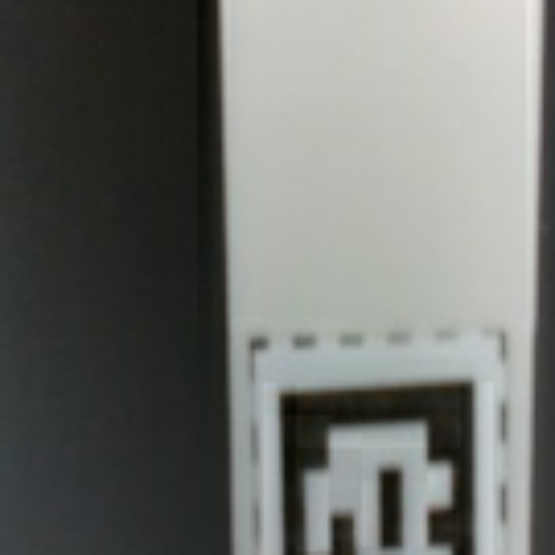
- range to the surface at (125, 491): 13.2cm
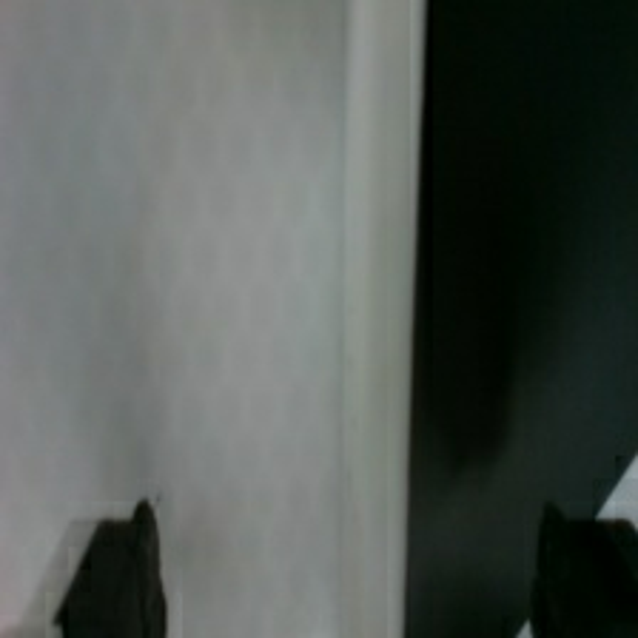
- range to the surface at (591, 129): 9.4cm
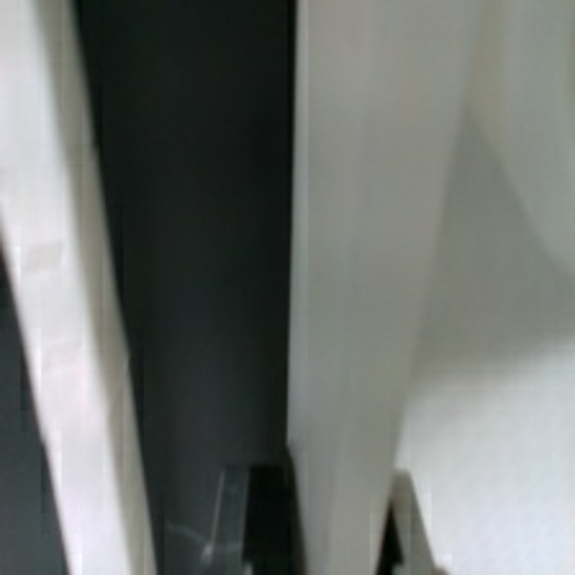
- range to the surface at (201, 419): 17.4cm
